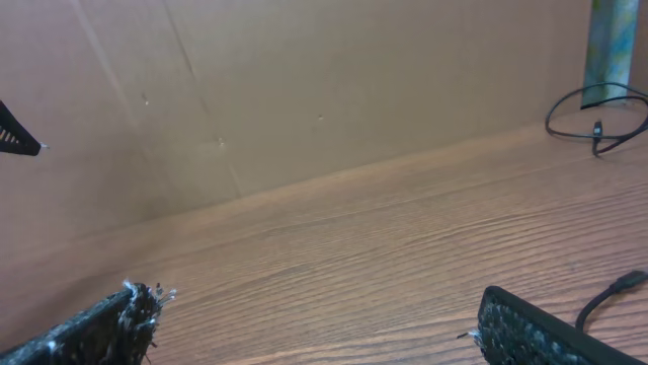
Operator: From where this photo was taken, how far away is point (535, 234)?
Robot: 0.355 m from the camera.
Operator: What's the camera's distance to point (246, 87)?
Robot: It's 0.576 m away.
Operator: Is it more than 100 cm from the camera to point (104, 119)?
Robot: no
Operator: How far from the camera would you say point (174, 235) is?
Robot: 0.581 m from the camera.
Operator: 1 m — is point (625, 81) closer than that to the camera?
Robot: yes
